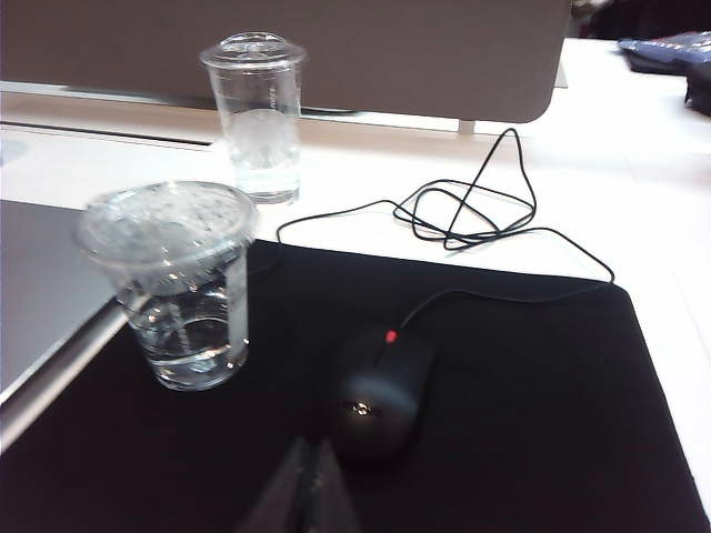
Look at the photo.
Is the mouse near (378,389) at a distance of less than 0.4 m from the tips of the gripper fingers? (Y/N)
Y
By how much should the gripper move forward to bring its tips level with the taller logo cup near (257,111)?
39 cm
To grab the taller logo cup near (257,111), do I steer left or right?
left
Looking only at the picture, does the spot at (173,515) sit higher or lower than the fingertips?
lower
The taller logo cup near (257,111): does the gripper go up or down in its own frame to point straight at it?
down
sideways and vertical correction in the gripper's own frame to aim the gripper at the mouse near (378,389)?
right: 1 cm, down: 12 cm
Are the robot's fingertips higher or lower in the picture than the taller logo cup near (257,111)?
lower
